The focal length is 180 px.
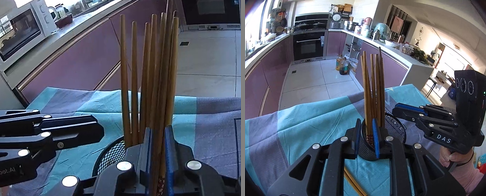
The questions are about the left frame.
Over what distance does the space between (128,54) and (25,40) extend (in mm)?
736

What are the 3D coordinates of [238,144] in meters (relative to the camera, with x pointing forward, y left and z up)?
(0.191, -0.157, -0.066)

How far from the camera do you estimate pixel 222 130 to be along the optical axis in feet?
0.714

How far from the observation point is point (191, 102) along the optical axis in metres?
0.273

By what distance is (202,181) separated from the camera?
2.46 inches

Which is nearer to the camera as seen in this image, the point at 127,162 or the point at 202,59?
the point at 127,162

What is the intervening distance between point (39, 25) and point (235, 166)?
3.316 ft

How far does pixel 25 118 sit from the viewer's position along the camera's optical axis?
0.147 m

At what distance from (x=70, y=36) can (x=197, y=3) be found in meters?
1.771

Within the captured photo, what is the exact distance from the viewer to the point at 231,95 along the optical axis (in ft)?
3.593

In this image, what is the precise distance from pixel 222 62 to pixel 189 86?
43.5cm

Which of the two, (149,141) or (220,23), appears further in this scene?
(220,23)

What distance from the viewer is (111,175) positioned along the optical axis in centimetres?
7.2

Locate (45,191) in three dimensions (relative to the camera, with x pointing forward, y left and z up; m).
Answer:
(0.258, 0.141, -0.163)

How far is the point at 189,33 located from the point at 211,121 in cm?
218.1

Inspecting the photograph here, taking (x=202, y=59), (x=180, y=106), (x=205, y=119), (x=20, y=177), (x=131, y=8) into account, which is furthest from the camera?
(x=202, y=59)

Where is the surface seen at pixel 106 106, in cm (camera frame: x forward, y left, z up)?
(34.9, 2.8, -1.7)

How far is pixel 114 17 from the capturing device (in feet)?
3.523

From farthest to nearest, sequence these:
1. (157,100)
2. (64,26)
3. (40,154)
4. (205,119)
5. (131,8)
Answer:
1. (131,8)
2. (64,26)
3. (205,119)
4. (157,100)
5. (40,154)

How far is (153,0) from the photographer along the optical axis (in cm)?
149.9

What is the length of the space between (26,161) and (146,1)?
1609mm

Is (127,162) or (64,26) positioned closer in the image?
(127,162)

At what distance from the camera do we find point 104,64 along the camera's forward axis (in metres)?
1.050
